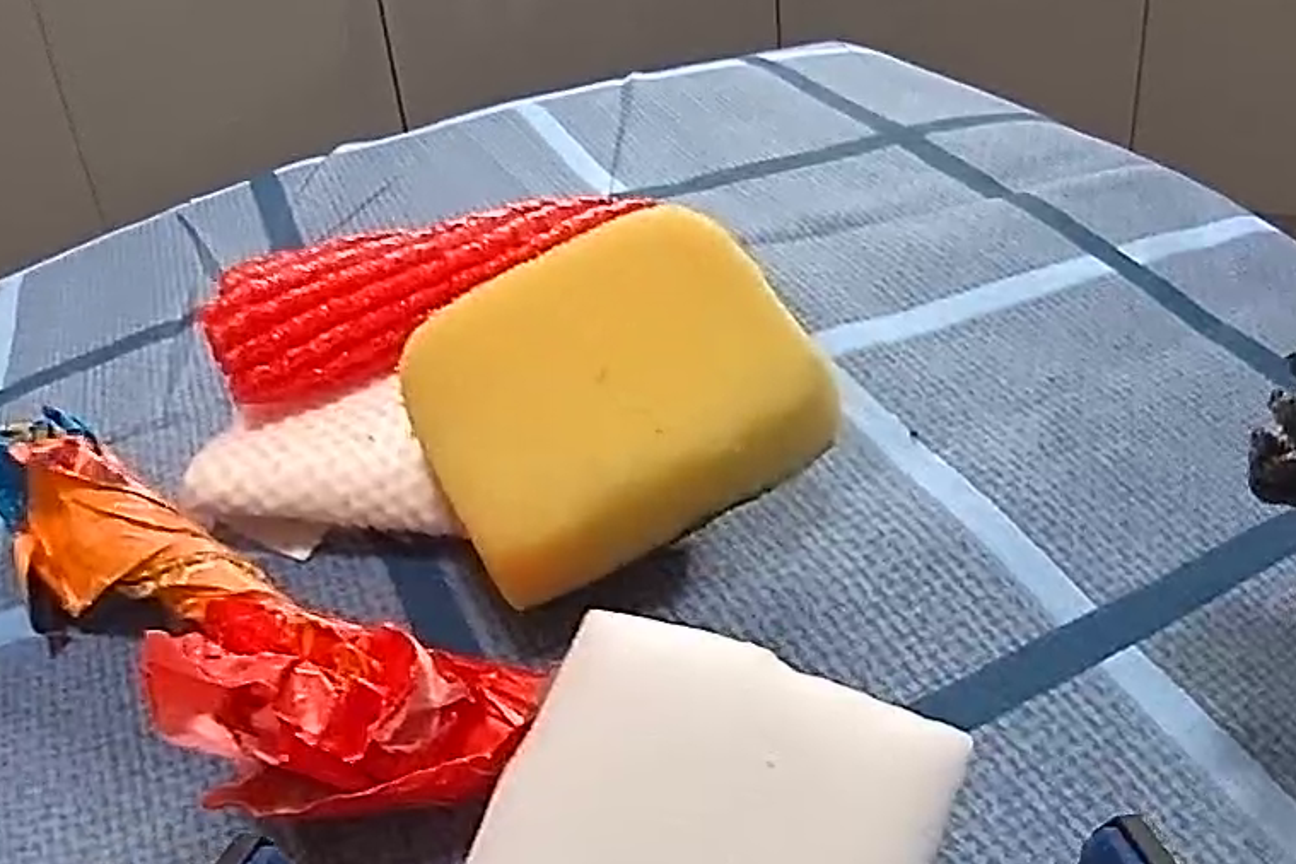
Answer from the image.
**If y counts upward from the bottom of the image, does max(y of the white foam block at <711, 835>, y of the yellow sponge) equal the y of the white foam block at <711, 835>?**
no

**If a cord tied at the lens exactly reached the yellow sponge, would it be too short for the white foam block at <711, 835>?**
no

**Suppose the image is mirrored top-to-bottom; is the yellow sponge then positioned higher in it than the white foam block at <711, 835>?**
no

**At a constant speed, which of the white foam block at <711, 835> or the yellow sponge would the camera reach sooner if heading straight for it?**
the white foam block

